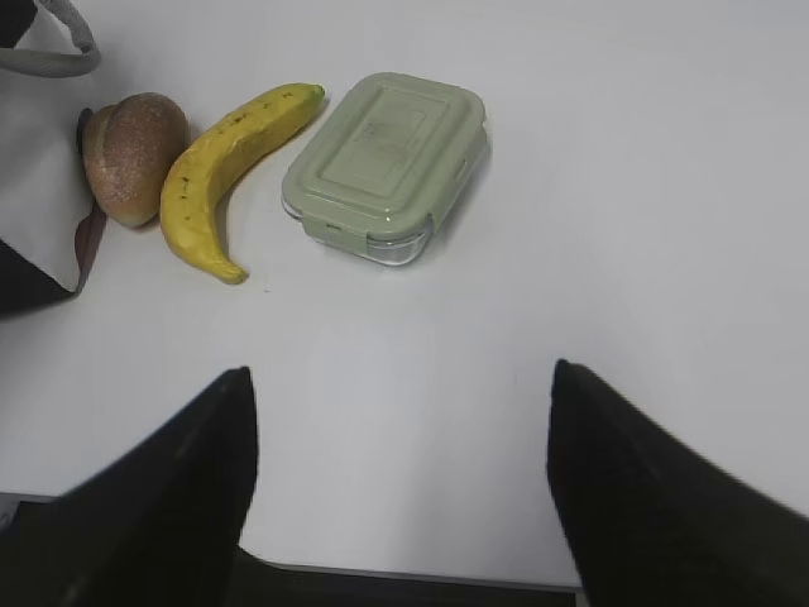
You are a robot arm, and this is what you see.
- If the gripper swept sideways toward the banana, which of its sides, right or left, would the gripper reach last, as seen from the camera?
= left
- Hit the banana sideways toward the nearest side edge of the frame. Which way is that, right or left?
= left
